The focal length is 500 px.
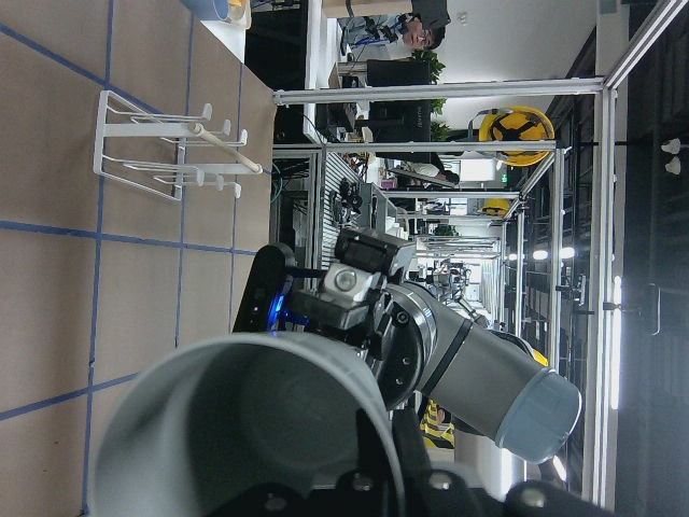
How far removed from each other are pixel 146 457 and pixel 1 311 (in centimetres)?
59.0

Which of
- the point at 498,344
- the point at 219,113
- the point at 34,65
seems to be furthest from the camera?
the point at 219,113

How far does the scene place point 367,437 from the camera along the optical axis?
0.452 ft

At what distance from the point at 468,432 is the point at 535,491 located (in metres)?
0.428

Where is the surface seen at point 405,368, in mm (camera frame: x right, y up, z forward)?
(32, -61, 280)

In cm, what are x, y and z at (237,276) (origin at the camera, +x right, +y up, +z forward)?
(-28.1, -4.0, 127.4)

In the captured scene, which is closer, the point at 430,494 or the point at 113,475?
the point at 430,494

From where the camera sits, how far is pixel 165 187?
949 mm

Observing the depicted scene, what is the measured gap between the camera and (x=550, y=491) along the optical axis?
106 millimetres

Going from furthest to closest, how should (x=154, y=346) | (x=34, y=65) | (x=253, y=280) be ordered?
1. (x=154, y=346)
2. (x=34, y=65)
3. (x=253, y=280)

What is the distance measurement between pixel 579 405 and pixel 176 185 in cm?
80.8

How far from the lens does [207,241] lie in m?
1.116

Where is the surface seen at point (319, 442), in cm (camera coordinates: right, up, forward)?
(-1.2, -7.7, 21.2)

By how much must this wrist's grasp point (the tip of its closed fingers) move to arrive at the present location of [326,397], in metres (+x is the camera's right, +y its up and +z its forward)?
(-0.021, -0.001, 0.052)

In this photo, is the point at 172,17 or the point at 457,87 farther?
the point at 457,87

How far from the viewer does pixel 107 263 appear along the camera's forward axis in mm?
800

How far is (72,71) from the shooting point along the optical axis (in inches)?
28.07

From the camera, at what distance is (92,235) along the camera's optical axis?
2.511 feet

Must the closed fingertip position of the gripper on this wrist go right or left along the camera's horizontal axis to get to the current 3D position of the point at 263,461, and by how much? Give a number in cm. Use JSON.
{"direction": "left", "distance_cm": 4.7}

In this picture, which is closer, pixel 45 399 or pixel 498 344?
pixel 498 344

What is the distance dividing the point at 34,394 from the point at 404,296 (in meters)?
0.617

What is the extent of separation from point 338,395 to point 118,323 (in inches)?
28.86

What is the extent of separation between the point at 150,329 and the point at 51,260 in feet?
0.879

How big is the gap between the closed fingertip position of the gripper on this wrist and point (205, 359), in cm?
6.4

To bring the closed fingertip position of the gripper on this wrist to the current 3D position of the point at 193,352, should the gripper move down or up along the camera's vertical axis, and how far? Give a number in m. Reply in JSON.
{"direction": "up", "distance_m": 0.031}

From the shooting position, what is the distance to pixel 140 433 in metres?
0.151

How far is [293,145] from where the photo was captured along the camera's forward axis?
215.7cm
